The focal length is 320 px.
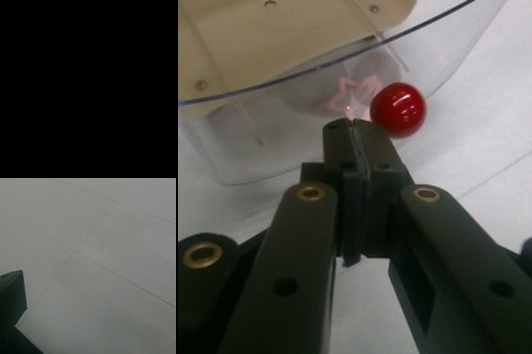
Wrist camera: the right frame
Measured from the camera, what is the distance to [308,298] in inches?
2.02

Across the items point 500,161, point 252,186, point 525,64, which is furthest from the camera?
point 525,64

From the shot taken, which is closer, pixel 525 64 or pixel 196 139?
pixel 196 139

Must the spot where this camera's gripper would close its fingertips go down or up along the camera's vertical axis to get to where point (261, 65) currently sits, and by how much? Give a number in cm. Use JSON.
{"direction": "up", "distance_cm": 4.6}

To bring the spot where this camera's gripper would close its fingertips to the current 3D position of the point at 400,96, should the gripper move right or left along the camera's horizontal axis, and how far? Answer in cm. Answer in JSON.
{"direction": "right", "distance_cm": 2.0}

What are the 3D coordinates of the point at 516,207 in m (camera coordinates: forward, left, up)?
(0.158, -0.076, -0.014)

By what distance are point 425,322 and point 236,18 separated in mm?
151

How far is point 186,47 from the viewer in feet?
0.453

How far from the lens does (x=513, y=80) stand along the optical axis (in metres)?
0.185

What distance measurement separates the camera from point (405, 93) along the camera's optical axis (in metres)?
0.118

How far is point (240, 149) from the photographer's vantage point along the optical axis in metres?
0.145

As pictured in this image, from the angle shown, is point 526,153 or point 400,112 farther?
point 526,153

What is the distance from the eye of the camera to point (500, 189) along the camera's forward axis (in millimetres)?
160

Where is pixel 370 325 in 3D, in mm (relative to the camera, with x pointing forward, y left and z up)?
(130, -6, -60)

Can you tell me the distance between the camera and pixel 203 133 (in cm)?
14.3

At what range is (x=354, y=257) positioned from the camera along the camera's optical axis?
9.1cm

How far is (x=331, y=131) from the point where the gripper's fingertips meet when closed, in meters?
0.011

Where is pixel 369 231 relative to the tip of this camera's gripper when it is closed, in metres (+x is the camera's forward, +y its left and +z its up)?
(-0.018, -0.008, -0.020)

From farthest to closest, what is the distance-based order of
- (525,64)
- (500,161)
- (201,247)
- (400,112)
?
(525,64), (500,161), (400,112), (201,247)

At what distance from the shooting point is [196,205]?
0.135 m

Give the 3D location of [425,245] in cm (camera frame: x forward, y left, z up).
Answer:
(6.8, -1.4, -1.4)

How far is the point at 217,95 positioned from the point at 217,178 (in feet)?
0.121

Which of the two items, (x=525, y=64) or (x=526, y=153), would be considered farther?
(x=525, y=64)

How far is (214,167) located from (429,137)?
0.105m

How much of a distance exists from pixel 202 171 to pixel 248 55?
5.7cm

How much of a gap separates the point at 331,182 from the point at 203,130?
0.087m

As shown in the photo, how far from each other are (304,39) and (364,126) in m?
0.064
